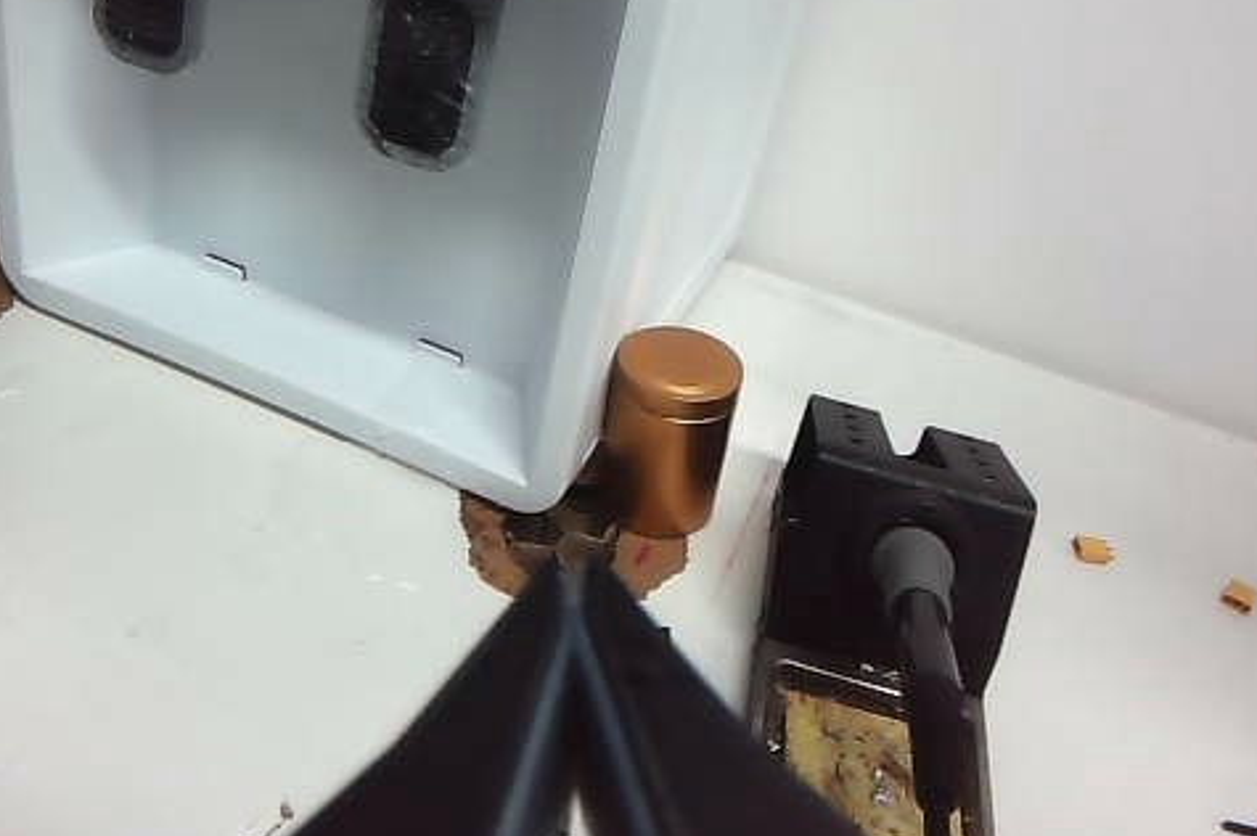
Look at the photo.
<question>Making a two-panel strip of the copper cylinder seen at <668, 429> and the baffle arranged as they are in the photo, which panel goes on the right, the baffle or the copper cylinder seen at <668, 429>?</question>
<answer>The copper cylinder</answer>
<question>If this photo were flipped vertically, which side would the baffle be on, left or right?</question>
<answer>Left</answer>
